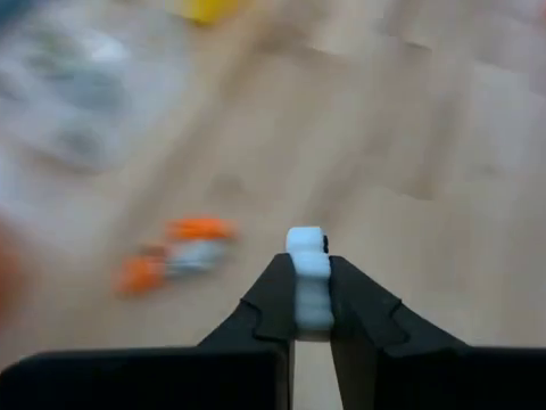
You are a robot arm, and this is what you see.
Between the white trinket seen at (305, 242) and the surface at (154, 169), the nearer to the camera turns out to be the white trinket seen at (305, 242).
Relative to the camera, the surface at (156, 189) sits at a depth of 0.249 metres.
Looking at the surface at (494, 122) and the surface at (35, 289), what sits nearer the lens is the surface at (35, 289).
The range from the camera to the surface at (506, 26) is 0.330 metres.
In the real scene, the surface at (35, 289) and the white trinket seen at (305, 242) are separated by 0.175 metres, point to point.
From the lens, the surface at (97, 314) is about 0.207 metres away.
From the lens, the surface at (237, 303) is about 0.209 metres away.
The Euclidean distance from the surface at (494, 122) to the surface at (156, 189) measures 0.251 metres.
